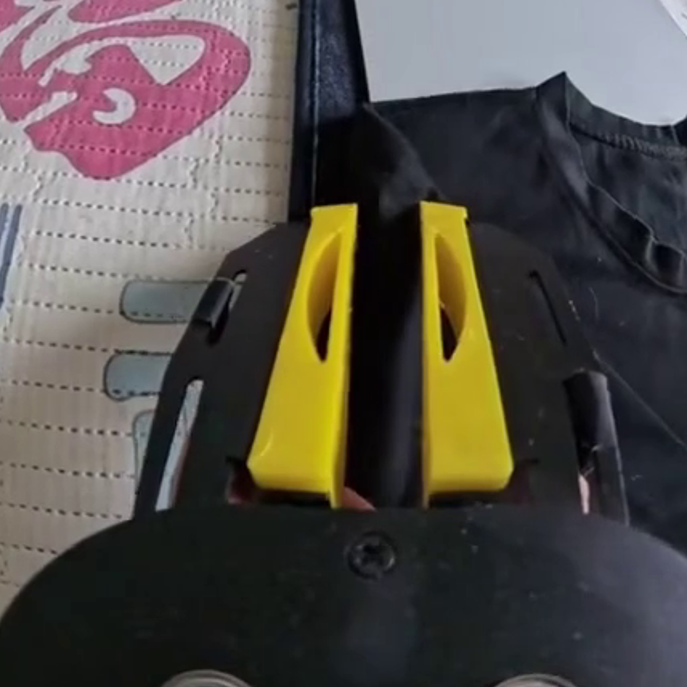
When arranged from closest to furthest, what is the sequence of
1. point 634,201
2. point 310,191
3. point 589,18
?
1. point 310,191
2. point 634,201
3. point 589,18

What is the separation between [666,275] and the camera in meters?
0.24

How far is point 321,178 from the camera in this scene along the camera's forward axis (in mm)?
208

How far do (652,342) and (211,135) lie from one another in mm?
276

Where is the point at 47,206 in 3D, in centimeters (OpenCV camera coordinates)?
(-13.8, -5.3, 17.7)

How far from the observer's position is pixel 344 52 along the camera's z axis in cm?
23.0

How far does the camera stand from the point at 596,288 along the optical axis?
0.733 ft

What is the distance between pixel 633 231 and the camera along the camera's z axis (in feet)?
0.78

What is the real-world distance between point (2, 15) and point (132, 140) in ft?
0.49

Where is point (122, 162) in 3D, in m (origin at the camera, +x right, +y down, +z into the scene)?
(-0.110, -0.080, 0.192)

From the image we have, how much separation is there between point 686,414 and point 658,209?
0.15m

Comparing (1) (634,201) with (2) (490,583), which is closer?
(2) (490,583)

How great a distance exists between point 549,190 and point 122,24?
0.918 ft

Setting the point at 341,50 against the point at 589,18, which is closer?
the point at 341,50

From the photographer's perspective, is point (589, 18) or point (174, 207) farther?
point (589, 18)

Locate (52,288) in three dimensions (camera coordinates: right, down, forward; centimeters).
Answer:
(-12.4, -1.5, 17.1)

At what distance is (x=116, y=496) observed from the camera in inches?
6.40

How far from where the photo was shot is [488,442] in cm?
7.1

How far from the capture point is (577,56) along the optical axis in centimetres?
29.8

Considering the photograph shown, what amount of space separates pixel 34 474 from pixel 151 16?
0.26 metres

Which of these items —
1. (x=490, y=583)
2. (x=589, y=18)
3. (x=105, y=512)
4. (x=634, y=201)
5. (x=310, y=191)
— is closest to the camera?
(x=490, y=583)

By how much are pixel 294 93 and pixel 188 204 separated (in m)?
0.10

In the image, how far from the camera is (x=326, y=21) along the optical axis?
234mm
